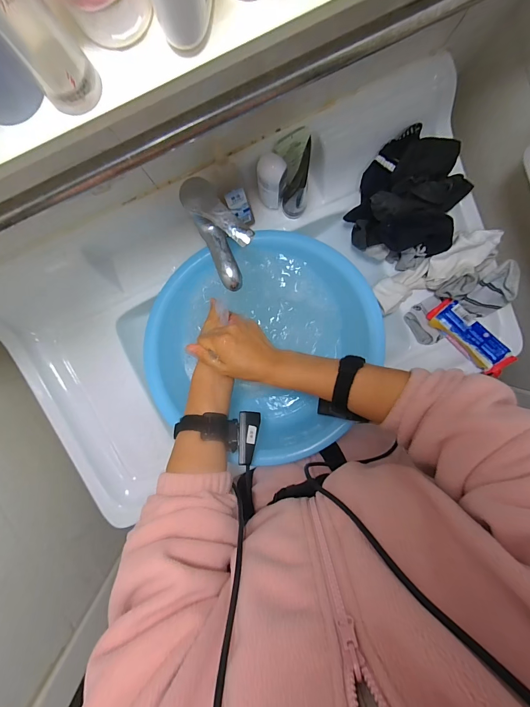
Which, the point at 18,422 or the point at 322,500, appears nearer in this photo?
the point at 322,500

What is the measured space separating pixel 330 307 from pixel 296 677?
46.8cm

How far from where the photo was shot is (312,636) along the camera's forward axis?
0.194 m

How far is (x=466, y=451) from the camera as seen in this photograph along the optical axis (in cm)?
26.4

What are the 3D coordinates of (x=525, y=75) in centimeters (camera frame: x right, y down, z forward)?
(36.8, -39.3, 44.8)

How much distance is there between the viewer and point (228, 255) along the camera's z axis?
0.441 meters

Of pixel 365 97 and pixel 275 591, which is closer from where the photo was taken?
pixel 275 591

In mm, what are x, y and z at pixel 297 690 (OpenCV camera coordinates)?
(18, 186, 175)

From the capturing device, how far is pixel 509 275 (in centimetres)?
46.6

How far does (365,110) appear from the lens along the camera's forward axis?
0.474 meters

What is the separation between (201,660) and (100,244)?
52.5 cm

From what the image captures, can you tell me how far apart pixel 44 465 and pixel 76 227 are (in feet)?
1.460

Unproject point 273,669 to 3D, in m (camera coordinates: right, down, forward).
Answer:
(0.005, 0.180, 0.181)

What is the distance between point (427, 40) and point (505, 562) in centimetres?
59.2

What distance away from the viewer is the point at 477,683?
0.147 meters

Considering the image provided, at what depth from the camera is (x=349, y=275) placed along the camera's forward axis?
50.4 cm

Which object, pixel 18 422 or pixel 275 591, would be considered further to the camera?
pixel 18 422

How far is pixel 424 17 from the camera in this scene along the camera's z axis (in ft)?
0.766

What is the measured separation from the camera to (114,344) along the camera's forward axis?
1.901ft

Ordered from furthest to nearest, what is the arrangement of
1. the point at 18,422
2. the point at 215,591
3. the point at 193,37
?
1. the point at 18,422
2. the point at 215,591
3. the point at 193,37

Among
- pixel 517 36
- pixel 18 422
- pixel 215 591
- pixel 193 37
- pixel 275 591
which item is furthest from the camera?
pixel 18 422

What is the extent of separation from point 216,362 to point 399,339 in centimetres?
37.1

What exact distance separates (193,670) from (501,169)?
0.777 metres
